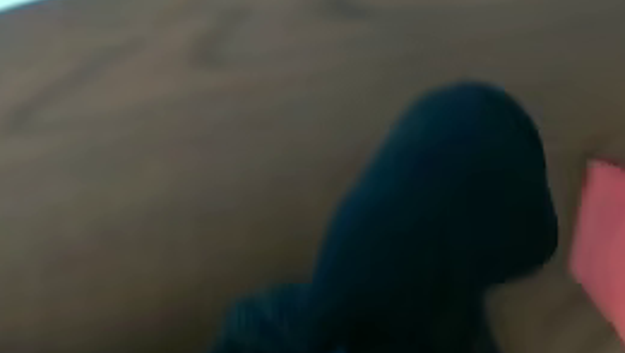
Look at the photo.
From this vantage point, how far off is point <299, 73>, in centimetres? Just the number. 49.3
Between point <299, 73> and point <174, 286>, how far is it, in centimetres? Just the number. 15.2
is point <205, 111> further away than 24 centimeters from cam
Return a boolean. True
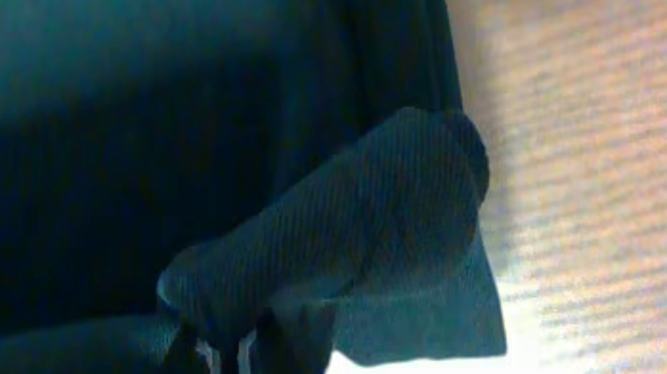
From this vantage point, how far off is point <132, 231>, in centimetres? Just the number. 18.2
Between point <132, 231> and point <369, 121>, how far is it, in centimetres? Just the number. 7.7
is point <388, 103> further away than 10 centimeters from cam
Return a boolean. True
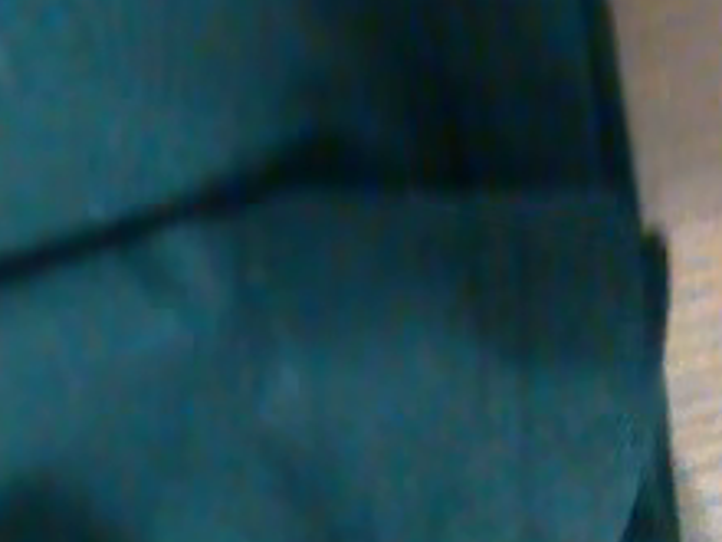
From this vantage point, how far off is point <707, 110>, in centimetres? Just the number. 16.5
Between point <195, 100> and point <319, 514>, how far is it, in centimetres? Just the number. 6.8
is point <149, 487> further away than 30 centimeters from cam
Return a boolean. False
